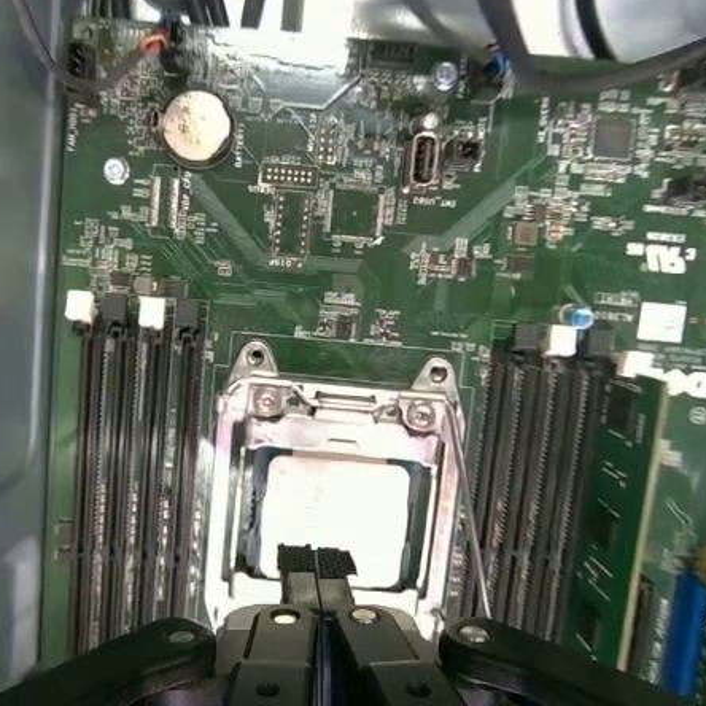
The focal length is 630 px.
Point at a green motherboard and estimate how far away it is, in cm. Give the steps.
Pixel: (355, 212)
Opposite edges: (414, 590), (430, 48)
Apparent size = √((430 − 414)² + (590 − 48)²) = 542 px
Real size ≈ 16.5 cm
Distance = focal length × real size / apparent size = 630 × 16.5 / 542 = 19.2 cm
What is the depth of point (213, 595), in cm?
20.2
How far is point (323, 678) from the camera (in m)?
0.114
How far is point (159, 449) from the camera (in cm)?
19.7
